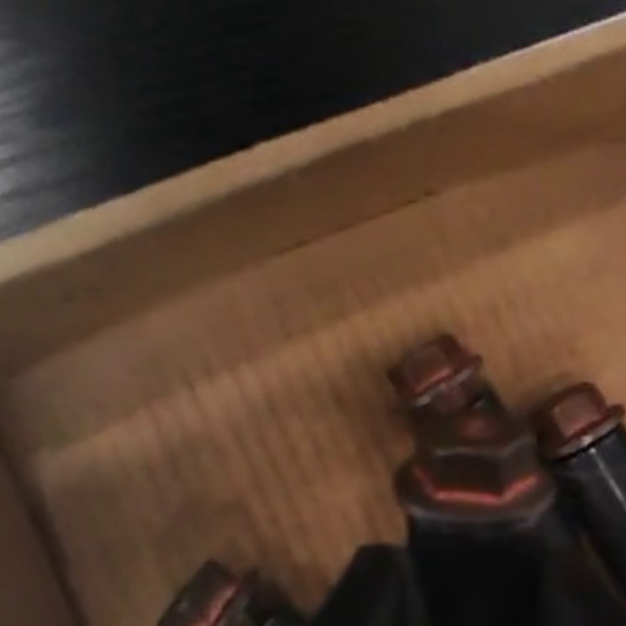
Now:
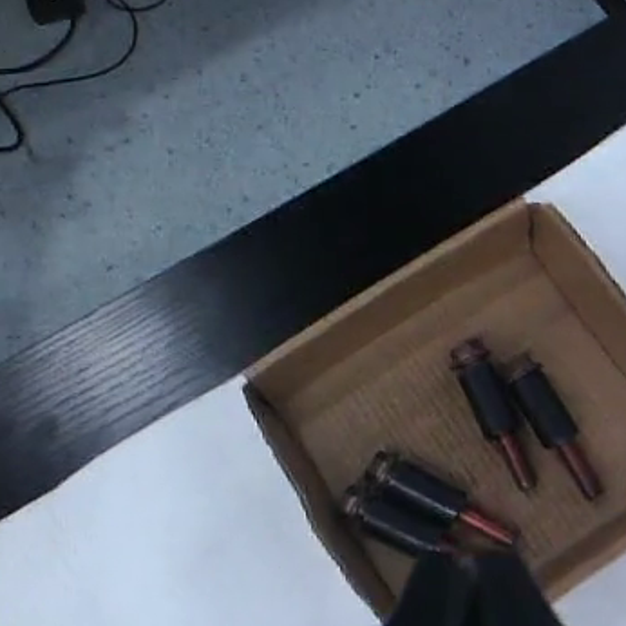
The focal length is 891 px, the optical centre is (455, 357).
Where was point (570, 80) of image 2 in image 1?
out of view
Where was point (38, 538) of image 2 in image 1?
out of view
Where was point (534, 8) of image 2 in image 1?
out of view
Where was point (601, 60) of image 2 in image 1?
out of view
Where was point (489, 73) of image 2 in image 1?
out of view
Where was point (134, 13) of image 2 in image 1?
out of view
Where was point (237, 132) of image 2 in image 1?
out of view
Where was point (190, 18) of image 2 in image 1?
out of view
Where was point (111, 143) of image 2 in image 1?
out of view
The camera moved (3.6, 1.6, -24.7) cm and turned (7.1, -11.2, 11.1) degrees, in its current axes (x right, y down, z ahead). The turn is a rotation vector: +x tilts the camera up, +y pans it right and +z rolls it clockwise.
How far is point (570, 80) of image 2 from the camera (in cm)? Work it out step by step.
Match in image 1: out of view, so can't triangulate
Estimated depth ~ 46.5 cm
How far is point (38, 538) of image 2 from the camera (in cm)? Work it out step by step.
Match in image 1: out of view, so can't triangulate
Estimated depth ~ 40.9 cm
